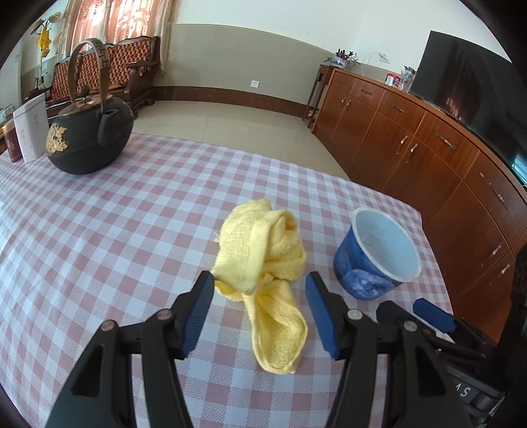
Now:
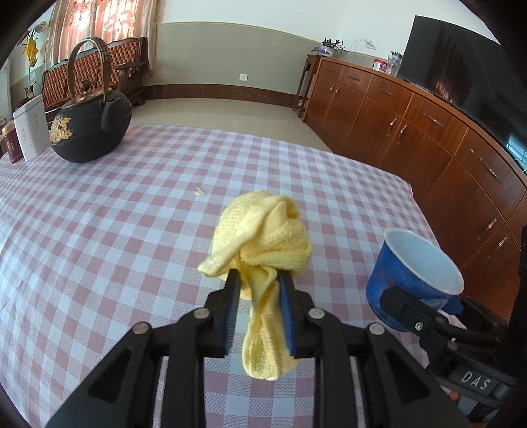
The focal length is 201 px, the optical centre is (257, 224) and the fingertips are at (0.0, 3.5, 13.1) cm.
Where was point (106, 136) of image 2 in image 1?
[103, 149]
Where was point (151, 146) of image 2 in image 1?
[152, 162]
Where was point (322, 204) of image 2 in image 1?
[328, 225]
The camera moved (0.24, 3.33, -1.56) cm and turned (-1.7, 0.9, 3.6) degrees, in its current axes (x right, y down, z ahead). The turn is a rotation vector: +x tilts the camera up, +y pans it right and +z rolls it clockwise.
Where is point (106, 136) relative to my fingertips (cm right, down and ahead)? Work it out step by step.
Match in image 1: (103, 149)
Lens distortion: too large to triangulate
Depth by eye ≈ 19.9 cm
Right of the camera ≈ -20.7 cm
Down from the camera ≈ -12.1 cm
From the fingertips = (right, down, depth) - fingertips = (-20.7, -12.1, 19.9) - (0.0, 3.5, 13.1) = (-20.7, -15.6, 6.8) cm
Between the fingers? no
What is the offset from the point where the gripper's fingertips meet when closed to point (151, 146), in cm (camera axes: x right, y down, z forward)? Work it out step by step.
Match in image 1: (152, 162)
Lens distortion: too large to triangulate
Depth by eye ≈ 25.7 cm
Right of the camera ≈ -16.0 cm
Down from the camera ≈ -11.7 cm
From the fingertips = (right, down, depth) - fingertips = (-16.0, -11.7, 25.7) - (0.0, 3.5, 13.1) = (-16.0, -15.2, 12.6) cm
Between the fingers? no
